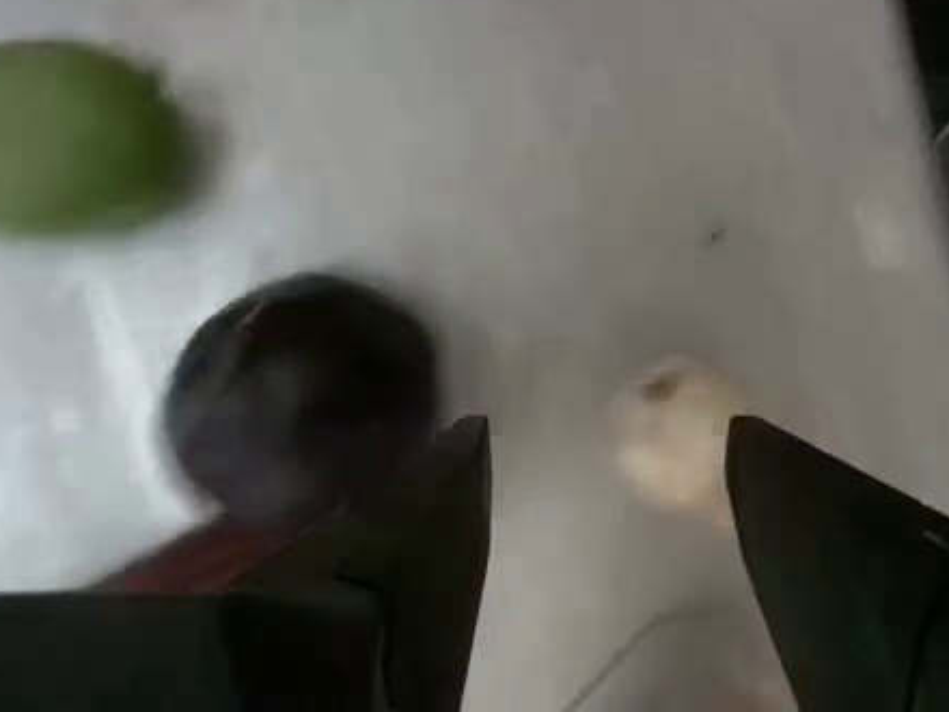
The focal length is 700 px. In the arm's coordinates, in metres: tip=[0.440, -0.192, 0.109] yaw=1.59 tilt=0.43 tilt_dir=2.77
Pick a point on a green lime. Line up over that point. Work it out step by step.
Green lime: at (52, 143)
Where the gripper would land: (520, 407)
Gap right in the picture ~ -0.114 m
Gap up in the picture ~ 0.065 m
Picture right, in the arm's axes = (cos(yaw), sin(yaw)) = (cos(1.59), sin(1.59)) = (-0.019, 1.000)
Picture up, in the arm's axes = (-sin(yaw), cos(yaw)) = (-1.000, -0.019)
Move = gap right * picture right + gap up * picture up = -0.114 * (-0.019, 1.000) + 0.065 * (-1.000, -0.019) = (-0.063, -0.115) m
Target = tip + move = (0.440, -0.192) + (-0.063, -0.115) = (0.377, -0.307) m
Distance to move = sqrt((-0.063)**2 + (-0.115)**2) = 0.131 m
Lined up to begin with (within 0.02 m)? 0.131 >= 0.02, so no
